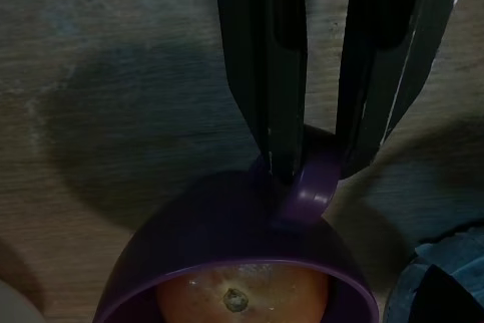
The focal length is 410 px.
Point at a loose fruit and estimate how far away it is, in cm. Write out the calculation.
Pixel: (239, 314)
Opposite edges: (162, 315), (322, 315)
Size in the image = 322 - 162 = 160 px
Physical size: about 6.3 cm
Depth = focal length * physical size / size in the image = 410 * 6.3 / 160 = 16.1 cm
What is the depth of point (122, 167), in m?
0.181
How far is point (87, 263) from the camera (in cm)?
21.7
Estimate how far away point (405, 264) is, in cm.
23.4
